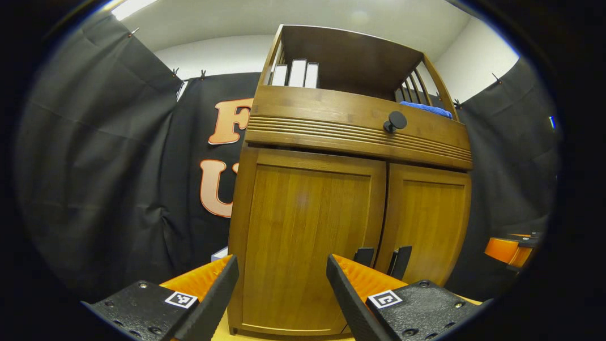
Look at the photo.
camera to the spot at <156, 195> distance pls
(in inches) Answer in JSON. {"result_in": 27.3}
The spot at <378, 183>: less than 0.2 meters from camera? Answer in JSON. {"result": false}
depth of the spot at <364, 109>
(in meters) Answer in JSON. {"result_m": 0.342}
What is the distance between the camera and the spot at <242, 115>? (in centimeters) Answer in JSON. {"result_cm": 93.1}
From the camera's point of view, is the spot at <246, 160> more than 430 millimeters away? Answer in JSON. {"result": false}
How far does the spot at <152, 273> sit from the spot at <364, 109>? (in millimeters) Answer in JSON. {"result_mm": 1227}
